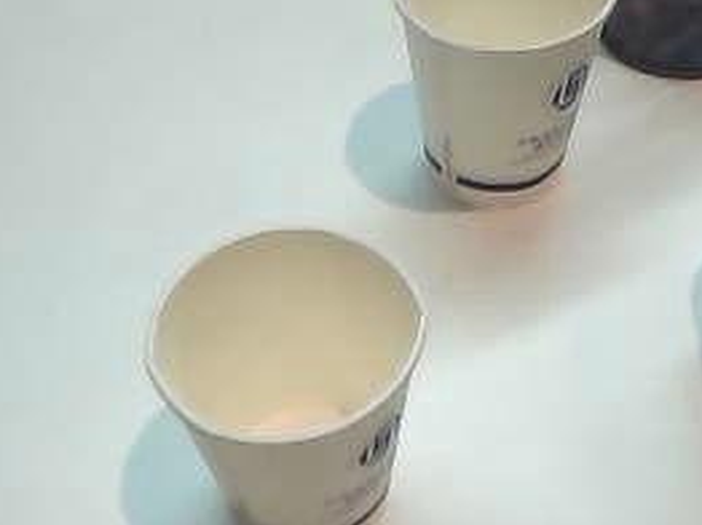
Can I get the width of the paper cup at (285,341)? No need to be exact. around 7 cm
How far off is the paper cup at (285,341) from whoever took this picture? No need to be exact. around 37 cm
